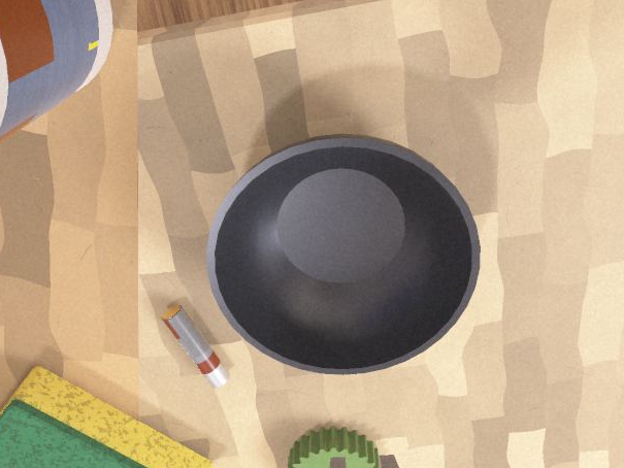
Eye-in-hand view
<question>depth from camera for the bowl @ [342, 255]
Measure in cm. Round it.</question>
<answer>25</answer>
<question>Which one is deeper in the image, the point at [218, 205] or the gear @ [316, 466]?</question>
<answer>gear @ [316, 466]</answer>
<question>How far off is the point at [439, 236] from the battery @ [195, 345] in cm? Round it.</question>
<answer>12</answer>
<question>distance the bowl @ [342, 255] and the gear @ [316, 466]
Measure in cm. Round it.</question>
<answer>12</answer>
